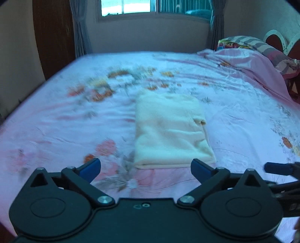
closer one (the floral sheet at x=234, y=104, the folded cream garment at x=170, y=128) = the folded cream garment
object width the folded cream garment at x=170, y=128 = 179 millimeters
